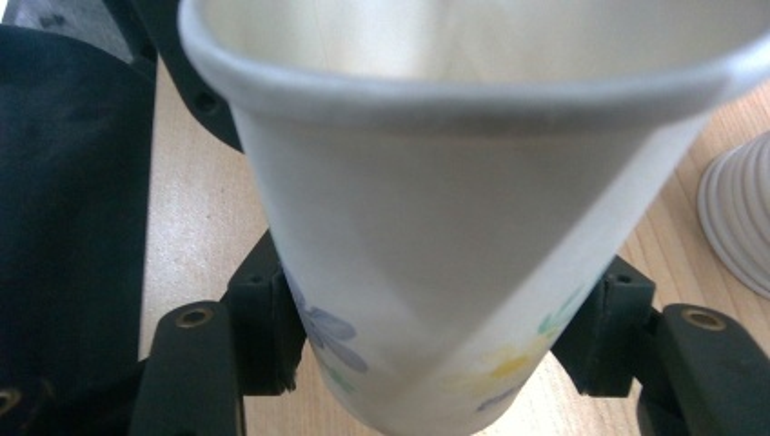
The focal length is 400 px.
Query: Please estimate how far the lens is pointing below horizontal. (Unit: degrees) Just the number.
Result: 71
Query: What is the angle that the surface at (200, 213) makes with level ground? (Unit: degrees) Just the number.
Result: 0
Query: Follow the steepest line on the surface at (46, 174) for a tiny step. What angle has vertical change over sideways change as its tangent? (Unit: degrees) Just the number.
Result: 14
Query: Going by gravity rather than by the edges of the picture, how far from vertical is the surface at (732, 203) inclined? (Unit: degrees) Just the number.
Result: 2
